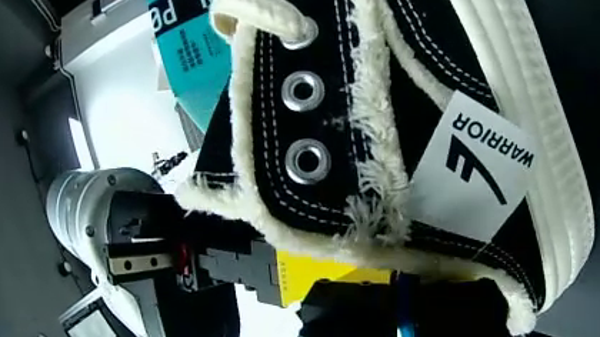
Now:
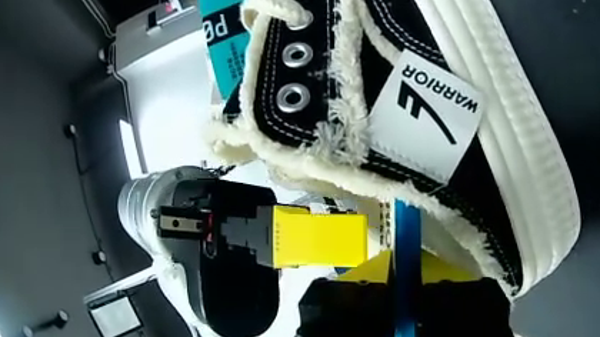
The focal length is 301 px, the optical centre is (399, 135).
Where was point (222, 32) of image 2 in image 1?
[170, 19]
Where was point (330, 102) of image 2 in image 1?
[359, 165]
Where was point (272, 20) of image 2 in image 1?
[259, 35]
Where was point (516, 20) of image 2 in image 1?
[566, 42]
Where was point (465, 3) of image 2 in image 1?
[512, 17]
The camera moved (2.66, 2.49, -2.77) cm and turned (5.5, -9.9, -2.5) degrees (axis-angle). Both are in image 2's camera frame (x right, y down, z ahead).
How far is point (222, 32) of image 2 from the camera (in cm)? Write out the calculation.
Match in image 1: (170, 19)
Lens distortion: too large to triangulate
Depth by eye ≈ 37.3 cm
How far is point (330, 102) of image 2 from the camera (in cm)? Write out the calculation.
Match in image 1: (359, 165)
Lens distortion: small
With the camera's turn undone = (359, 165) rotated by (-5.5, 9.9, 2.5) degrees = (409, 194)
Parallax in y = 194 - 102 = 92 px
Pixels from centre = 194 - 135 = 59 px
Depth = (focal length × move down - pixels from centre × move ahead) / parallax = (301 × 2.49 - 59 × (-2.77)) / 92 = (749.49 - (-163.43)) / 92 = 912.92 / 92 = 9.9 cm
